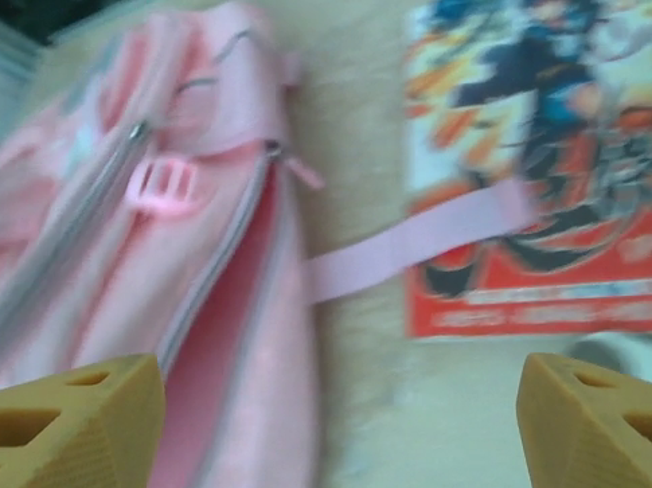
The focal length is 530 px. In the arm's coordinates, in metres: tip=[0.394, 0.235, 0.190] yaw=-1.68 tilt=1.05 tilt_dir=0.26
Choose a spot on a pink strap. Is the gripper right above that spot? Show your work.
Pink strap: pixel (421, 238)
Where the gripper would land: (563, 426)
Gap right in the image ~ -0.051 m
Gap up in the image ~ 0.090 m
Image right, in the arm's axes = (cos(yaw), sin(yaw)) = (cos(-1.68), sin(-1.68)) = (-0.109, -0.994)
Image up, in the arm's axes = (-sin(yaw), cos(yaw)) = (0.994, -0.109)
Move = gap right * image right + gap up * image up = -0.051 * (-0.109, -0.994) + 0.090 * (0.994, -0.109) = (0.095, 0.041) m
Target = tip + move = (0.394, 0.235) + (0.095, 0.041) = (0.489, 0.276) m
Length of the move = sqrt(0.095**2 + 0.041**2) = 0.103 m
Lined up (within 0.02 m)? 0.103 >= 0.02, so no
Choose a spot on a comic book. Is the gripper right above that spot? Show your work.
Comic book: pixel (582, 125)
Where the gripper would land: (563, 426)
Gap right in the image ~ 0.036 m
Gap up in the image ~ 0.127 m
Image right, in the arm's axes = (cos(yaw), sin(yaw)) = (cos(-1.68), sin(-1.68)) = (-0.109, -0.994)
Image up, in the arm's axes = (-sin(yaw), cos(yaw)) = (0.994, -0.109)
Move = gap right * image right + gap up * image up = 0.036 * (-0.109, -0.994) + 0.127 * (0.994, -0.109) = (0.122, -0.050) m
Target = tip + move = (0.394, 0.235) + (0.122, -0.050) = (0.516, 0.185) m
Length of the move = sqrt(0.122**2 + (-0.050)**2) = 0.132 m
Lined up (within 0.02 m)? 0.132 >= 0.02, so no
